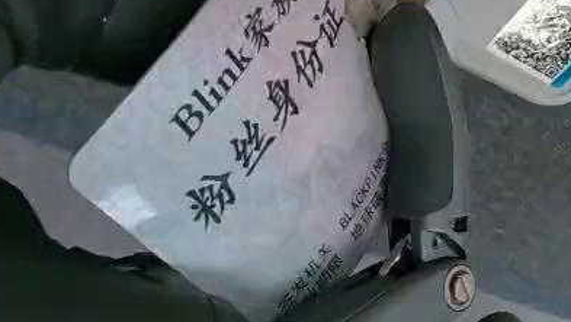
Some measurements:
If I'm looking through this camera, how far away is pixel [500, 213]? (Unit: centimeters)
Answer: 146.0 centimetres
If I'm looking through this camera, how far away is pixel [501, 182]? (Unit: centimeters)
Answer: 137.7 centimetres
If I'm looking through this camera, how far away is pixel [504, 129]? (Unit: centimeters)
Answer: 125.5 centimetres
